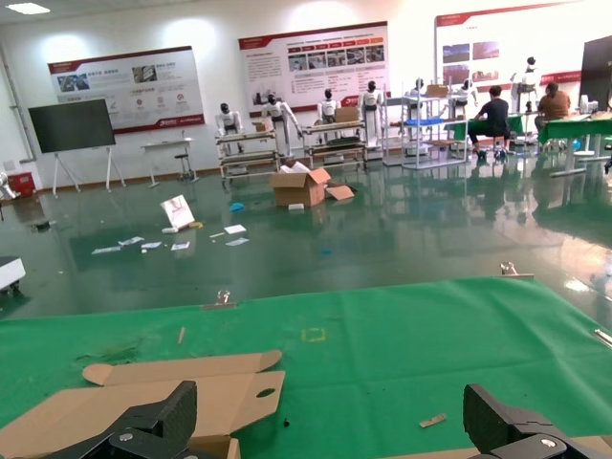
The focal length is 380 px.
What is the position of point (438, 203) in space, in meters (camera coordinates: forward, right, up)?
(4.505, 1.568, 0.345)

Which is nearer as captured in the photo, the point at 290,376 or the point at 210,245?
the point at 290,376

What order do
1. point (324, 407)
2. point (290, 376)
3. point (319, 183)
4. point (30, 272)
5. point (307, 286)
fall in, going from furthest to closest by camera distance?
1. point (319, 183)
2. point (30, 272)
3. point (307, 286)
4. point (290, 376)
5. point (324, 407)

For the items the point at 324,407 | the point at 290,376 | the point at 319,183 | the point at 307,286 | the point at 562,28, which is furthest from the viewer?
the point at 562,28

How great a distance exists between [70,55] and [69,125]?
1114 mm

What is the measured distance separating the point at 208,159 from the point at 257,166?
37.33 inches

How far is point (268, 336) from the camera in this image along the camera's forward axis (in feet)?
2.117

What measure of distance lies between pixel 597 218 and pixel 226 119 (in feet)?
18.845

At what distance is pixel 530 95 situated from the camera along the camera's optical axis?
19.754ft

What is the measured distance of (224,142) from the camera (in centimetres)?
697.2

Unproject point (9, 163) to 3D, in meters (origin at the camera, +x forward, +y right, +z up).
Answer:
(5.988, -4.834, 1.098)

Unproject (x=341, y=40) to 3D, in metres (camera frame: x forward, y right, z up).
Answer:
(6.490, 0.588, 3.332)

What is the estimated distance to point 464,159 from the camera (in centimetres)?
691.8

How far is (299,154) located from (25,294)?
5.287m

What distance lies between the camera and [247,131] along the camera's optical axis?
6.846 meters

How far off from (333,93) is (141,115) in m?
3.421

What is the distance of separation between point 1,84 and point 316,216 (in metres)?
5.617

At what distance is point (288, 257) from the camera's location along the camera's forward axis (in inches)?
132.17

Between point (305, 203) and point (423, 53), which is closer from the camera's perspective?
point (305, 203)

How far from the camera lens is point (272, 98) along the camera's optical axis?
6.688 meters

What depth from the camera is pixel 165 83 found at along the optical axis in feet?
20.783

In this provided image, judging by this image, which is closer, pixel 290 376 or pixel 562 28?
pixel 290 376

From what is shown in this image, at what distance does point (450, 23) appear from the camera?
19.630 feet
